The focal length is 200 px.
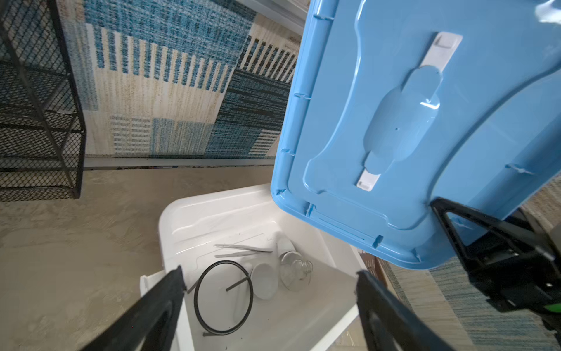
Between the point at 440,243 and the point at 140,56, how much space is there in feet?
1.619

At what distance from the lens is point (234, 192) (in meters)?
0.315

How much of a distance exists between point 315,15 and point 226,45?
199 mm

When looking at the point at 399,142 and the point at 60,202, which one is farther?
the point at 60,202

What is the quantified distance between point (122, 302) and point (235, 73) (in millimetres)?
421

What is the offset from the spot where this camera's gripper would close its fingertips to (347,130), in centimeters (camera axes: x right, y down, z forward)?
(9.4, -9.5, 14.0)

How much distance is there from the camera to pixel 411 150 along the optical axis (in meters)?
0.216

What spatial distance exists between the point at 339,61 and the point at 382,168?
0.410 ft

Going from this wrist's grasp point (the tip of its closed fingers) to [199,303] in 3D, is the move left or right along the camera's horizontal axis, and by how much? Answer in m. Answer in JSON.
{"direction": "left", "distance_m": 0.127}

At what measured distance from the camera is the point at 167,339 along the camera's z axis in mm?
81

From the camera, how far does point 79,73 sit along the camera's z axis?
29.8 cm

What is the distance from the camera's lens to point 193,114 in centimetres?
43.4

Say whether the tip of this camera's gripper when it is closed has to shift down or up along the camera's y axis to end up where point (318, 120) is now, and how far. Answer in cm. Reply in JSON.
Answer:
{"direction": "up", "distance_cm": 10.8}

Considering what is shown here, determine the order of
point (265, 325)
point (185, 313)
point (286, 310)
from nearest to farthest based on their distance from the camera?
point (185, 313), point (265, 325), point (286, 310)

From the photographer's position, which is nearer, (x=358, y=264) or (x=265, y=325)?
(x=358, y=264)

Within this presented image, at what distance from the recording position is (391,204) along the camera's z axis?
0.253m

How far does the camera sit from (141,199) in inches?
16.02

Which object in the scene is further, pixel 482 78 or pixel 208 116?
pixel 208 116

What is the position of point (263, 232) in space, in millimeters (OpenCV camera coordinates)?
(-15, 149, 502)

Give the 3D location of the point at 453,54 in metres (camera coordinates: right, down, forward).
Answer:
(0.160, -0.093, 0.170)

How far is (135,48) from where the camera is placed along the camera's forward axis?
299mm

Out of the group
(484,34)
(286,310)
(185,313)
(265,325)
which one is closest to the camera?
(484,34)

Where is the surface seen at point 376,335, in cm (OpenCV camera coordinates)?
(4.3, 6.3, 7.9)

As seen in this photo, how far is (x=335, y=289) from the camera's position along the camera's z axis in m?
0.387

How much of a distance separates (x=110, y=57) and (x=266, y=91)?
0.928ft

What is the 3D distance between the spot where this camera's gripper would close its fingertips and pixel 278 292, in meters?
0.407

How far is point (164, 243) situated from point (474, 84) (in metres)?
0.344
